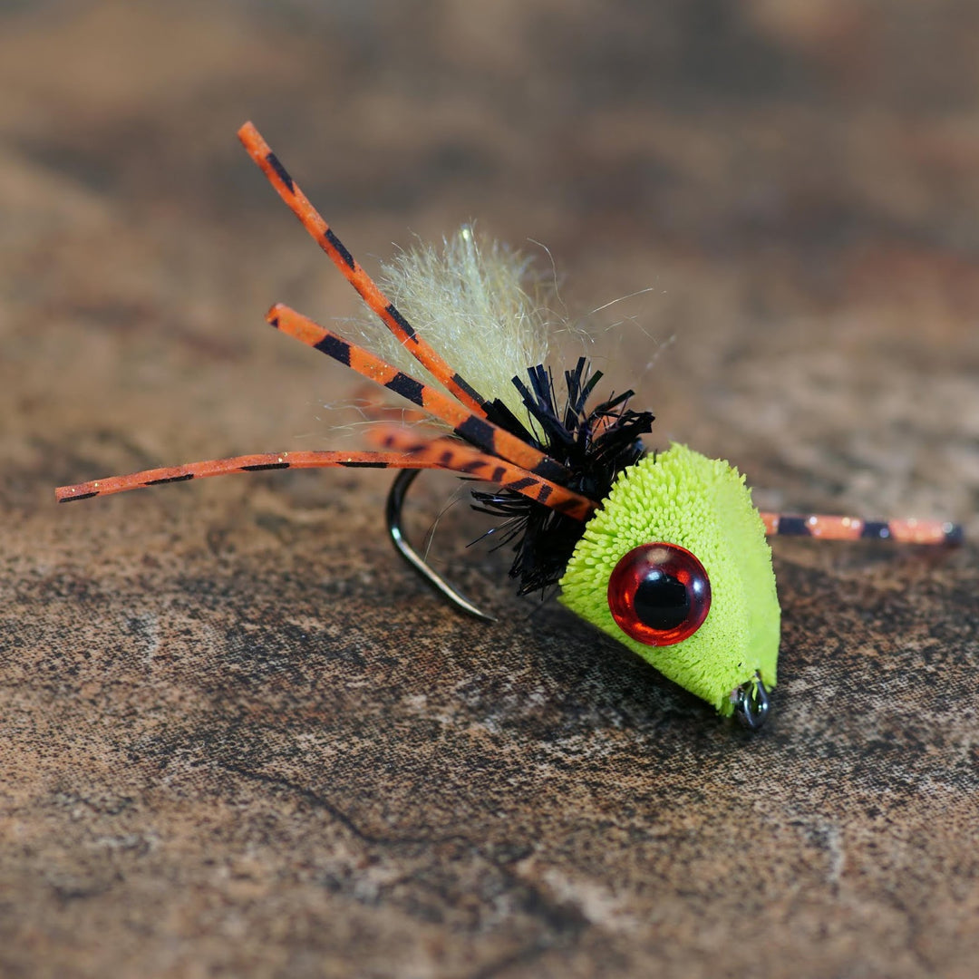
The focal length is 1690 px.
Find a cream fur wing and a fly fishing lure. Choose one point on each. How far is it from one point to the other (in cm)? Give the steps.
Cream fur wing: at (467, 311), depth ≈ 9.2 cm
Fly fishing lure: at (556, 472), depth ≈ 8.9 cm
Difference in the image plane ≈ 1.0 cm
Depth difference = 9.2 - 8.9 = 0.3 cm
Total distance = sqrt(difference in the image plane^2 + depth difference^2) = sqrt(1.0^2 + 0.3^2) = 1.0 cm
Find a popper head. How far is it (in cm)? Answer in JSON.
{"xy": [682, 575], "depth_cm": 8.5}
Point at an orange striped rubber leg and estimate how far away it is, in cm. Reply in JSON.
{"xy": [243, 467], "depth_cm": 8.7}
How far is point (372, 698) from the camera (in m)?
0.089
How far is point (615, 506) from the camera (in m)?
0.087
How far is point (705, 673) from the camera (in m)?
0.086
